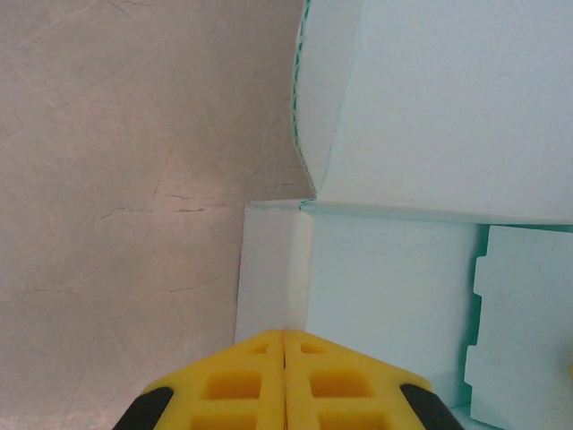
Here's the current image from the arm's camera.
Input: For the point at (414, 188) and the point at (505, 313), whose distance to the camera is larger?
Output: The point at (505, 313)
Input: What is the depth value of the box @ (430, 108)?
Output: 10.3 cm
Input: Is it the point at (376, 366) or the point at (380, 232) that's farther from the camera?
Output: The point at (380, 232)
Input: From the point at (160, 371), how far is the box @ (430, 108)?
Output: 12.1 cm
Input: am i right that the point at (376, 116) is further from camera than the point at (404, 378)
(Y/N)
Output: Y
